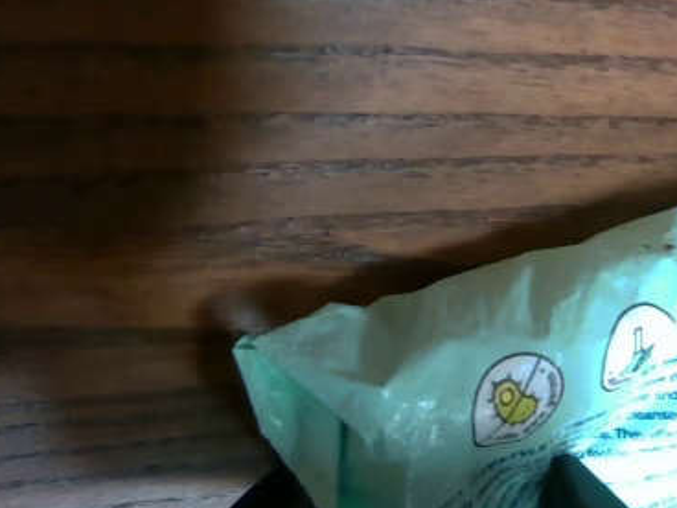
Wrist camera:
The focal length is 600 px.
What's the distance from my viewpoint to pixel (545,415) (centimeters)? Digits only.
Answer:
7.9
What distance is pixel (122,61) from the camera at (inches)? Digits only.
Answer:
2.6
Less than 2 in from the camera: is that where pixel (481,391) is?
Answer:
no
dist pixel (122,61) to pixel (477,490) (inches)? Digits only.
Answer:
2.7
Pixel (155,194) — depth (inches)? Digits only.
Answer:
2.9
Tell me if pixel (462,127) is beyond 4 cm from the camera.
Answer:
yes
